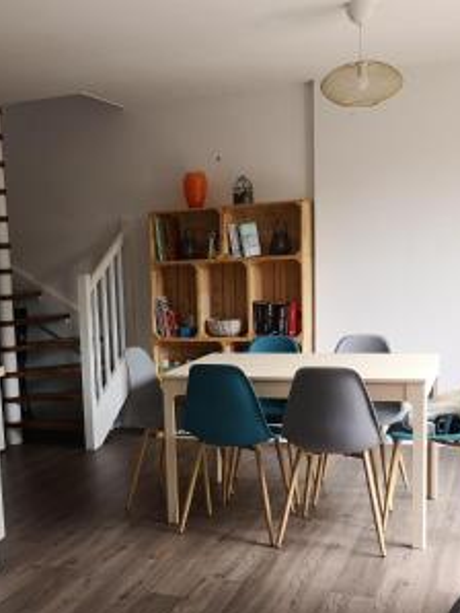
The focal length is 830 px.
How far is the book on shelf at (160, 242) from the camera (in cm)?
591.8
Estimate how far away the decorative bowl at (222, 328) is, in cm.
582.0
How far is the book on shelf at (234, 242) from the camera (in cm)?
568.8
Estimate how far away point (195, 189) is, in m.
5.773
